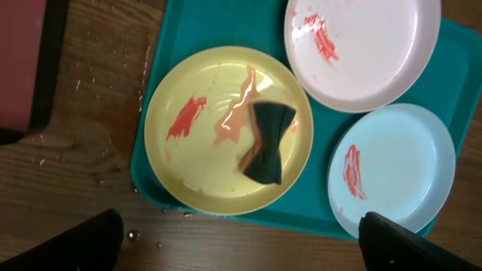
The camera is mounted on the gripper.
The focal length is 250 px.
Prompt: How should I move — left/right, up/down — so the gripper aims at the teal tray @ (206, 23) in cm? Answer in JSON. Positive means right and down.
Response: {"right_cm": -3.7, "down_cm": -6.5}

Prompt: Tell me which way, left or right, the TCP should go for the sponge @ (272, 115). Answer in JSON.
Response: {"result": "right"}

Prompt: What is the remaining forward travel for the fingers to reach the sponge in cm? Answer in JSON.
Response: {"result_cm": 17.5}

Prompt: How far ahead of your fingertips is the teal tray, counting only the way the gripper faces in cm? Answer in JSON.
Response: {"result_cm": 22.0}

